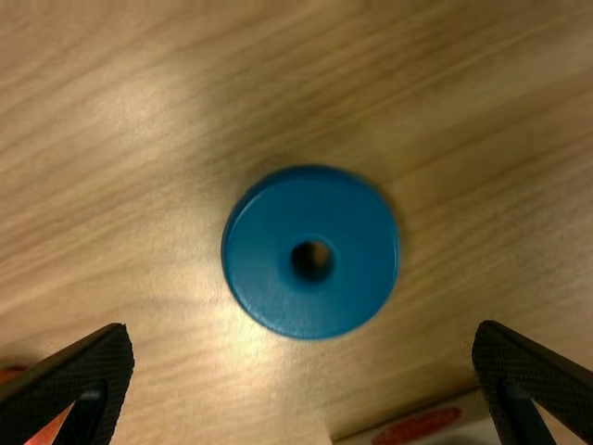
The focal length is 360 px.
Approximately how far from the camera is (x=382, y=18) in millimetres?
128

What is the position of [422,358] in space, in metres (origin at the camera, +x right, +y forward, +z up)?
(0.054, 0.158, -0.060)

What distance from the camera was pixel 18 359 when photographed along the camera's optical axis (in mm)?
164

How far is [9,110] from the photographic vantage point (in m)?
0.139

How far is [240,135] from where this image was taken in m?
0.139

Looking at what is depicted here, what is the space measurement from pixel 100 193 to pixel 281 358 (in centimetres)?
10.3

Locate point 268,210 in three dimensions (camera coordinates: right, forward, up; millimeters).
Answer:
(-11, 125, 3)

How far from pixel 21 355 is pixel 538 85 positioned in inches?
9.59

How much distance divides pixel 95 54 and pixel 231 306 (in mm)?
111

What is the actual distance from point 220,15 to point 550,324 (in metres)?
0.181

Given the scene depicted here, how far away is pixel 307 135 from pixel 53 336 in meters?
0.143

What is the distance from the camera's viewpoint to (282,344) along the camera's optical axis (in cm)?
15.8

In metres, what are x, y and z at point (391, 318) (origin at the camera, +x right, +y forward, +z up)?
(0.039, 0.154, -0.042)

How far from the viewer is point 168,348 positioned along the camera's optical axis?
160mm

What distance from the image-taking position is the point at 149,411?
6.64 inches

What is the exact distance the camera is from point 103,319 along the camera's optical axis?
0.158 metres

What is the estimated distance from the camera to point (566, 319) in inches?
5.99

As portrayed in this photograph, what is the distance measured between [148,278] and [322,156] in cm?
8.9

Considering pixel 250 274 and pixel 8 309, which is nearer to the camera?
pixel 250 274

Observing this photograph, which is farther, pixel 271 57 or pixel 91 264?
pixel 91 264

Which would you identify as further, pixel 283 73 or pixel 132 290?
pixel 132 290
